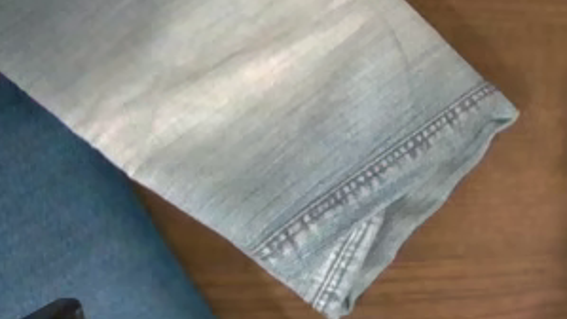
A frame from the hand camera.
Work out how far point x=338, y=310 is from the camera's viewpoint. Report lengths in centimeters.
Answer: 30.6 centimeters
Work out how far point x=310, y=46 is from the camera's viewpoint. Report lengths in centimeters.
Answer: 31.3 centimeters
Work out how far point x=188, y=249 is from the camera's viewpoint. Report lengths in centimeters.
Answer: 34.1 centimeters
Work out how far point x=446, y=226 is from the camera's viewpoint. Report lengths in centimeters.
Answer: 32.2 centimeters
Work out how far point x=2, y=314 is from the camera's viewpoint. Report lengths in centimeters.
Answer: 29.5 centimeters
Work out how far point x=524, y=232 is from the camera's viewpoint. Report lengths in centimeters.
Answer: 31.5 centimeters
